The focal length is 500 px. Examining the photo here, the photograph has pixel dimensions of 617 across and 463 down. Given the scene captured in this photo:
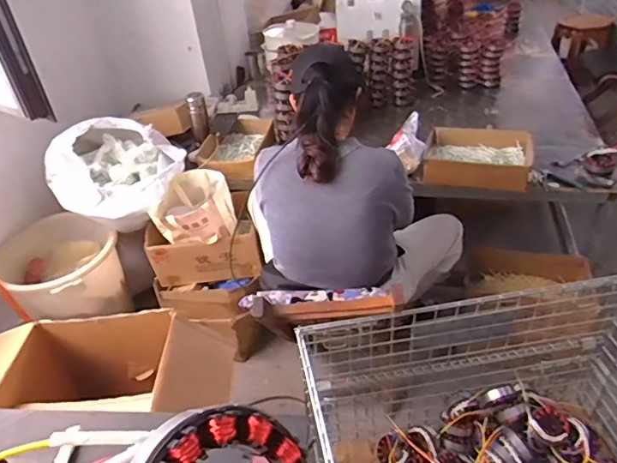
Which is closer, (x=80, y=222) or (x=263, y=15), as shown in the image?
(x=80, y=222)

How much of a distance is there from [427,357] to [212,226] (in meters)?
0.764

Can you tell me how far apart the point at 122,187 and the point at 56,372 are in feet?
1.945

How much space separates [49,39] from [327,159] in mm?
1709

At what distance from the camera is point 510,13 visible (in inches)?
98.95

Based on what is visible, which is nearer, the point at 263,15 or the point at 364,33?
the point at 364,33

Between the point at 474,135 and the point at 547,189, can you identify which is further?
the point at 474,135

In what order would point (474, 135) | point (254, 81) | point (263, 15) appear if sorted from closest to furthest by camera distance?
point (474, 135) → point (254, 81) → point (263, 15)

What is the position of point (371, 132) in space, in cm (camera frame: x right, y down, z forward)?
(24.6, -38.7, 196.7)

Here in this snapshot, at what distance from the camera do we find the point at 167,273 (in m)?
1.708

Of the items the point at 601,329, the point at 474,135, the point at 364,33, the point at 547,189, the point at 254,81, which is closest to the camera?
the point at 601,329

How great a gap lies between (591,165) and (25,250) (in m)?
1.918

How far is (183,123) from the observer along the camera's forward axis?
192.7 cm

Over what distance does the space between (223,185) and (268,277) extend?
431 mm

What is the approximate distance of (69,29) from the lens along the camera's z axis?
216.6 centimetres

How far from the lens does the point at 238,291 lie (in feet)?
5.510

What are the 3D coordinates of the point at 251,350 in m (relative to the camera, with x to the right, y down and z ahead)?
(-0.203, 0.421, 1.779)

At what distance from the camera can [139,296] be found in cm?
195.5

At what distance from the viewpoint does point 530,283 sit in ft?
5.627

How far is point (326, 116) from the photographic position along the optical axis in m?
1.136

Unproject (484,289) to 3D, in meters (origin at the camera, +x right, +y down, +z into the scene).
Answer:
(0.607, 0.199, 1.741)

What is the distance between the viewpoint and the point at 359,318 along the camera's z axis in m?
1.138

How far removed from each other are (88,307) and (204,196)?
51.7cm
